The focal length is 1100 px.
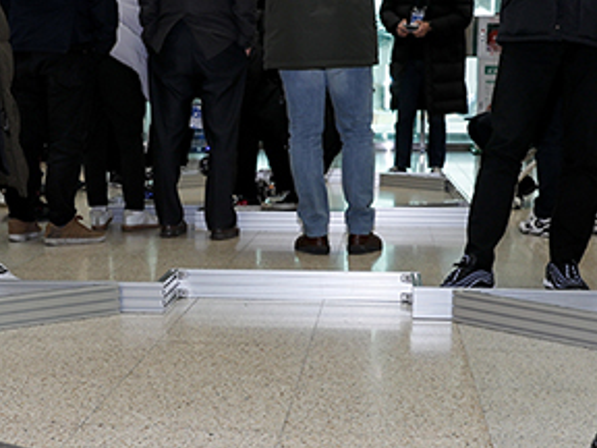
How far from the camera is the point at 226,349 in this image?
285 centimetres

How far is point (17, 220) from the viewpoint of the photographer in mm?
4909

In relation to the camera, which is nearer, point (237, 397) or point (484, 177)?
point (237, 397)

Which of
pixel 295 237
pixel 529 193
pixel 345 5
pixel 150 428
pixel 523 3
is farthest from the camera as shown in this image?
pixel 529 193

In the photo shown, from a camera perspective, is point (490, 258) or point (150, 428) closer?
point (150, 428)

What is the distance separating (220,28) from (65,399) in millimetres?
2482

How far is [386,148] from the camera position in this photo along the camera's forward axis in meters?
12.0

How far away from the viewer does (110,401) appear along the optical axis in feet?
7.73

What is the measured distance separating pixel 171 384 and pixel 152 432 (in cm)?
36

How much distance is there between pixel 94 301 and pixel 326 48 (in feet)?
4.57

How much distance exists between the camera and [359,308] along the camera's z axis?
3.41 metres

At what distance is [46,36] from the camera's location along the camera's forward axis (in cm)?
440

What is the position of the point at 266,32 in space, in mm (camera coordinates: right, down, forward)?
(-122, -727, 4236)

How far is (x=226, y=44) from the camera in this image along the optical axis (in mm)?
4550

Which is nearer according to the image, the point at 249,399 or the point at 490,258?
the point at 249,399

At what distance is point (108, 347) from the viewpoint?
113 inches

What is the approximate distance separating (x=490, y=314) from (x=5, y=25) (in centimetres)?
164

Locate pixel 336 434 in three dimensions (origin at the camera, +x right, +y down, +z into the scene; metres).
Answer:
(0.07, 0.41, 2.13)

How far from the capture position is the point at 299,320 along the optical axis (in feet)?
10.6

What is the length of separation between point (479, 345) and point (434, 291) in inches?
14.8

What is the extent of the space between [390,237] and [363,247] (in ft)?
1.86

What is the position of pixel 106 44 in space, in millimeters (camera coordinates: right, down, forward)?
(-780, -726, 4525)

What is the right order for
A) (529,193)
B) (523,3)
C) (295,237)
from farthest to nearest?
(529,193), (295,237), (523,3)
